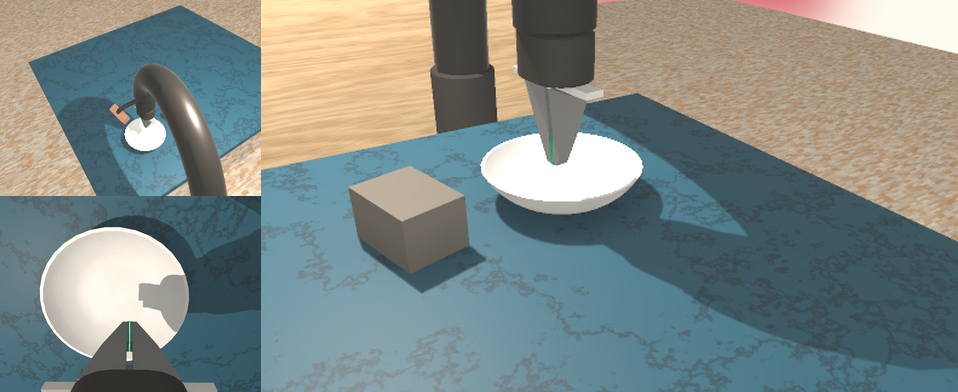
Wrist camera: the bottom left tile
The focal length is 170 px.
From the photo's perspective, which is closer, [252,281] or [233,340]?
[252,281]

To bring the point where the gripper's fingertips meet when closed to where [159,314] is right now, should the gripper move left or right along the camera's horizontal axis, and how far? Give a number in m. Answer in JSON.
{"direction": "right", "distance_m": 0.035}

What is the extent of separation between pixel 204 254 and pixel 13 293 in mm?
225

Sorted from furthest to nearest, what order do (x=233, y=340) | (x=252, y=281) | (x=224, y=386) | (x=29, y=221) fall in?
(x=224, y=386) → (x=233, y=340) → (x=252, y=281) → (x=29, y=221)

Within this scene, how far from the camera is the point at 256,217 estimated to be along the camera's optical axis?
17.4 cm

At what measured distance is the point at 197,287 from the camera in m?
0.20

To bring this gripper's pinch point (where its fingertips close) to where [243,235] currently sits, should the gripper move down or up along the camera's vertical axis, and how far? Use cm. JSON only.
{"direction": "up", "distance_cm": 9.4}

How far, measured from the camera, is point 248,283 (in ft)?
0.66

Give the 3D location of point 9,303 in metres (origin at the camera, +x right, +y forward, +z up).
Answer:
(-0.146, 0.207, -0.011)

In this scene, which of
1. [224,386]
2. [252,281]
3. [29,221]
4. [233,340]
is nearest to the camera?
[29,221]

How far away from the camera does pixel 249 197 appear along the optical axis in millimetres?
167

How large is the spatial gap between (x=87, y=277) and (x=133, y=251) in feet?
0.20

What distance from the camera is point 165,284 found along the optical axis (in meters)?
0.19

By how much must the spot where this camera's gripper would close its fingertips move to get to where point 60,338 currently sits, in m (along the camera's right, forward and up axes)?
(-0.076, 0.017, -0.017)

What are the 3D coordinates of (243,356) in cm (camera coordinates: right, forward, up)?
(16.3, 24.7, -9.0)

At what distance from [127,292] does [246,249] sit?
0.459 ft

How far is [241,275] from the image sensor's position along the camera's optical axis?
0.650 ft

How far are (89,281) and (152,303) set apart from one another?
78 mm

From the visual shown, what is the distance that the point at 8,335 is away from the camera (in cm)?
22.5

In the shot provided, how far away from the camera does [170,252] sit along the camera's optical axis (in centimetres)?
15.3

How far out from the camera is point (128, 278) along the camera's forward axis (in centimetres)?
19.3

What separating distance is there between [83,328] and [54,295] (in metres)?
0.05

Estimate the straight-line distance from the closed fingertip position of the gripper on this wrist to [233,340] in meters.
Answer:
0.16

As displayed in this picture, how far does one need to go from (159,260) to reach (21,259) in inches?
5.89

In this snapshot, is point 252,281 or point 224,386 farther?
point 224,386

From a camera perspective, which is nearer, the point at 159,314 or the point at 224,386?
the point at 159,314

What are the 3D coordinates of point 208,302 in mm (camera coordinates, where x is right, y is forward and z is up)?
(96, 211, -11)
